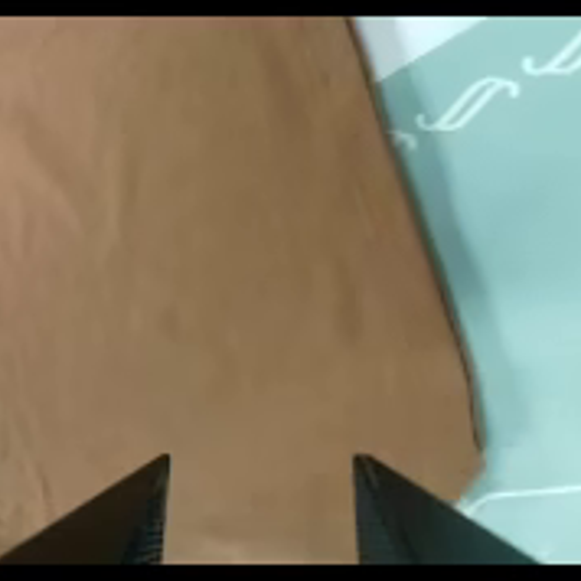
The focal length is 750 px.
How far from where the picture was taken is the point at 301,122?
0.252m

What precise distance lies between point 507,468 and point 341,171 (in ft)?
0.360

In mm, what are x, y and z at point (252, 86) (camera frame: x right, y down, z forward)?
(-13, -69, 258)

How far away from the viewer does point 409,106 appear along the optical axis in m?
0.232

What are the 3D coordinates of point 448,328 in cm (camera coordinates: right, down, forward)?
(5.0, 1.2, 24.1)

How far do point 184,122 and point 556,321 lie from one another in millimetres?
147

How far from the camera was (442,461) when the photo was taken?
24.8cm

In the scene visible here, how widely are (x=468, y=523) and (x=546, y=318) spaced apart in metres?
0.090

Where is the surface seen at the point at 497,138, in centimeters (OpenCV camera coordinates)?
(5.8, -4.3, 21.7)

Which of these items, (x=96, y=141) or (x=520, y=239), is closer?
(x=520, y=239)

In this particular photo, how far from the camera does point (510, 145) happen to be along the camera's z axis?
0.705 ft

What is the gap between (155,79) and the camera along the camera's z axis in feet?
0.923

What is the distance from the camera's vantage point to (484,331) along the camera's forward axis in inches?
9.21

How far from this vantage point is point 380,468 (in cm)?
18.4

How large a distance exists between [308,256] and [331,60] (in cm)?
6.4

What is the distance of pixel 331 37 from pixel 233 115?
4.4 centimetres

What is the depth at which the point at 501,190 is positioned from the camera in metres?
0.220

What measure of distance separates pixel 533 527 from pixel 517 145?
119 mm

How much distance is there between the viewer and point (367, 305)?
252 millimetres
